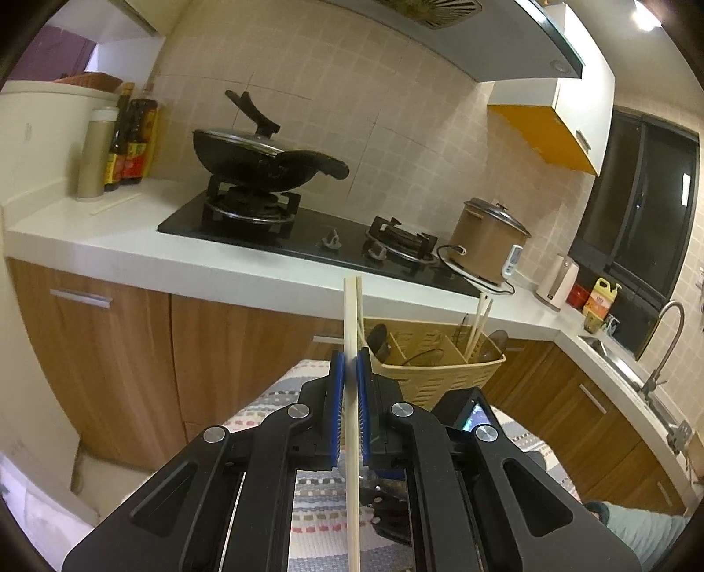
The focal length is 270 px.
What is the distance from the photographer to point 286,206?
0.631 m

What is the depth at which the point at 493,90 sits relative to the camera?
0.803 metres

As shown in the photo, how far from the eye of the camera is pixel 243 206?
0.531 meters

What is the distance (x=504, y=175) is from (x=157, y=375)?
1.437m

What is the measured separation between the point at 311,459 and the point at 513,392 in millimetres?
1044

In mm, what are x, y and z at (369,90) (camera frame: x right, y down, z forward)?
(60, -681, 735)

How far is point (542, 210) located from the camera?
1104 millimetres

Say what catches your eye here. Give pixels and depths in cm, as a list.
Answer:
- dark spoon [379,339]: 26.4 cm
- single pale chopstick [351,352]: 12.6 cm

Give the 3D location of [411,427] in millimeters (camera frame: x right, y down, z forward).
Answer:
(16, 37, 66)

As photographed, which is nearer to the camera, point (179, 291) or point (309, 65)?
point (179, 291)

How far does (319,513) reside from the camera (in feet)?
0.646

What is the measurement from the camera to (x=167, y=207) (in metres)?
0.438

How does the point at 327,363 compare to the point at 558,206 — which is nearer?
the point at 327,363

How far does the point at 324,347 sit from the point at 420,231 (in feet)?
2.564

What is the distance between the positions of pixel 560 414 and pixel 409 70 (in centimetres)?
131.3

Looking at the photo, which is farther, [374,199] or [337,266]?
[374,199]

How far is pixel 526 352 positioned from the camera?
0.722 metres

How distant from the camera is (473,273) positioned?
84.1 centimetres
